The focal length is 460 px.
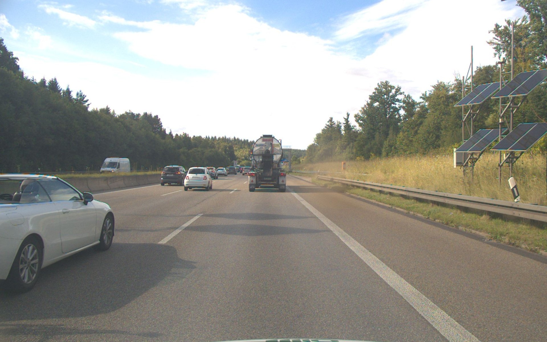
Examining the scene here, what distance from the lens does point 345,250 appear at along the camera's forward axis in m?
8.51

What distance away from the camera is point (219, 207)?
18.0 meters

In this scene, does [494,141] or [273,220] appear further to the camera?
[494,141]

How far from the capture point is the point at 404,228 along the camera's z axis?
11868 millimetres

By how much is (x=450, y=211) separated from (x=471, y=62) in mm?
6558

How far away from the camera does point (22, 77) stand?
7136 centimetres

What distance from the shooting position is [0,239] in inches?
198

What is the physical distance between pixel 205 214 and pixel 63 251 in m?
8.56

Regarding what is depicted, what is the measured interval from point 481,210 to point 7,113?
5631cm

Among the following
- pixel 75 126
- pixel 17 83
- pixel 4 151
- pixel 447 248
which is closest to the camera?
pixel 447 248

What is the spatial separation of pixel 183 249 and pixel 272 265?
2224mm

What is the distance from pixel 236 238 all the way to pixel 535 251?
5964 millimetres

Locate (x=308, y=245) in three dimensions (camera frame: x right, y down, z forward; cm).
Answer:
(61, 148, 925)

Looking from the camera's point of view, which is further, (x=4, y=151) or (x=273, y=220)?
(x=4, y=151)

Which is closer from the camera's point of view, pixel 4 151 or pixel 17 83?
pixel 4 151

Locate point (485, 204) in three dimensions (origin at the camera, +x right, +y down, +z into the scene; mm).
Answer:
(5439, 909, 12046)

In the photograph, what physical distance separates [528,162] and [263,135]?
1719cm

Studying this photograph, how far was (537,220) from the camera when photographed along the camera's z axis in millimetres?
10465

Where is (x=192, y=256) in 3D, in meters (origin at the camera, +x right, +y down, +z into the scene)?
(-1.48, 1.46, 7.95)

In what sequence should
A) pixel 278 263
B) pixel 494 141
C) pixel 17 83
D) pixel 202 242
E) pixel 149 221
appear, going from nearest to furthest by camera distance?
pixel 278 263
pixel 202 242
pixel 149 221
pixel 494 141
pixel 17 83

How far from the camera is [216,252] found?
8.39 m

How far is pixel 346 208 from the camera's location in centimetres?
1778

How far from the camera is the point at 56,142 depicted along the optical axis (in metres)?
66.7
